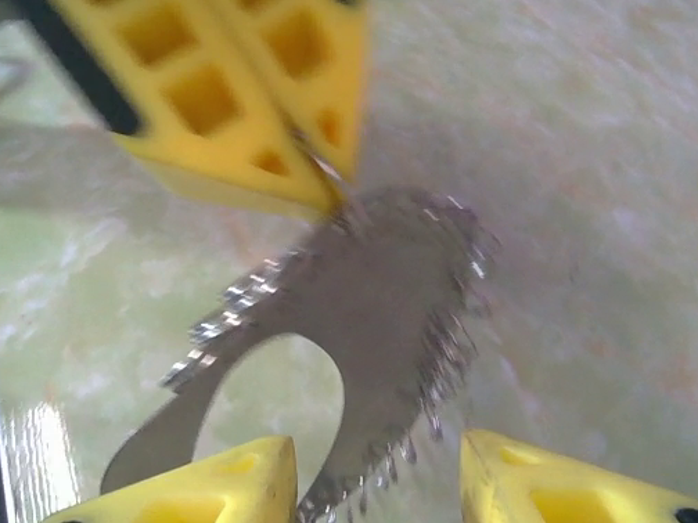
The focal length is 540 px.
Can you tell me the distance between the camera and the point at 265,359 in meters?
0.305

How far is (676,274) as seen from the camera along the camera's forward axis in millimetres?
346

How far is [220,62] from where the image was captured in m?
0.089

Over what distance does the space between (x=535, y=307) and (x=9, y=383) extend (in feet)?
0.983

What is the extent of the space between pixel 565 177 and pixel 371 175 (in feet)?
0.467

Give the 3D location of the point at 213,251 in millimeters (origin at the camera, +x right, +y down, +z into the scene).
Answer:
(-84, -7, 340)

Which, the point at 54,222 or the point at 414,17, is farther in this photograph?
the point at 414,17

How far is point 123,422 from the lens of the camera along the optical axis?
0.931 ft

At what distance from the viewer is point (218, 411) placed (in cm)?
28.8

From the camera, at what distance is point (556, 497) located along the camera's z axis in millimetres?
71

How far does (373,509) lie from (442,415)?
2.37 inches

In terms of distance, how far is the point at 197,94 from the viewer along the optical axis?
0.092 m

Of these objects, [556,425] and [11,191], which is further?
[11,191]

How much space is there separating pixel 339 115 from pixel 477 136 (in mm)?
329

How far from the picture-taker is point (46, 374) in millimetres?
295

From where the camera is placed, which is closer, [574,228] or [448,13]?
[574,228]

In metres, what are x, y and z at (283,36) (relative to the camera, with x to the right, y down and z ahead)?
(-0.011, -0.039, 0.093)
